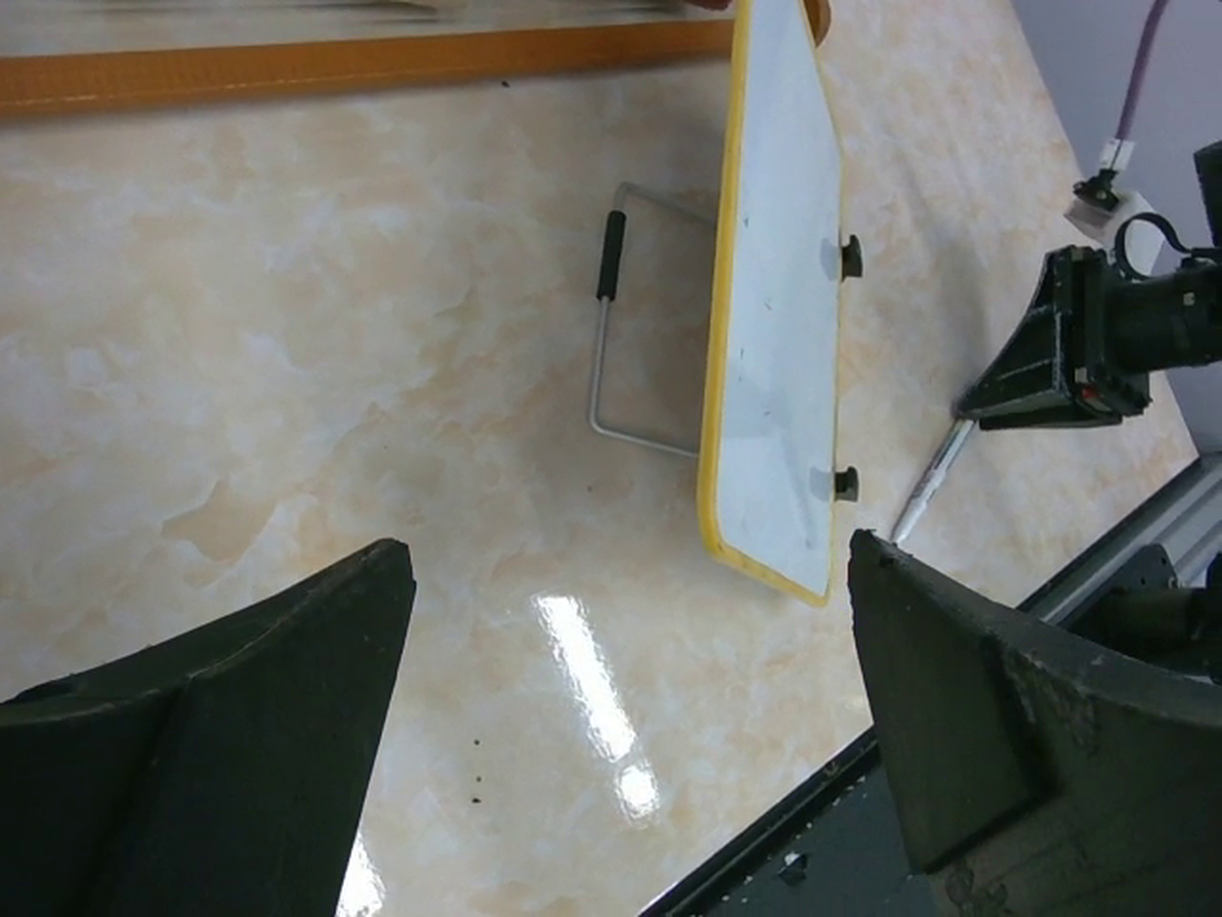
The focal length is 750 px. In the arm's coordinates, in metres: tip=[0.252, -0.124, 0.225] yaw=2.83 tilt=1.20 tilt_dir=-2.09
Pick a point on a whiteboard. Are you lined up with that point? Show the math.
Whiteboard: at (766, 495)
Spot straight below the gripper: (409, 620)
Offset right in the picture ≈ 0.116 m
Offset up in the picture ≈ 0.046 m
Picture right, in the arm's axes = (cos(yaw), sin(yaw)) = (cos(2.83), sin(2.83)) = (-0.952, 0.307)
Picture up, in the arm's axes = (-sin(yaw), cos(yaw)) = (-0.307, -0.952)
Move = offset right × picture right + offset up × picture up = 0.116 × (-0.952, 0.307) + 0.046 × (-0.307, -0.952) = (-0.125, -0.008) m
Target = tip + move = (0.252, -0.124) + (-0.125, -0.008) = (0.127, -0.132) m
Length of the move = √((-0.125)² + (-0.008)²) = 0.125 m
Lined up (within 0.02 m)? 0.125 ≥ 0.02, so no
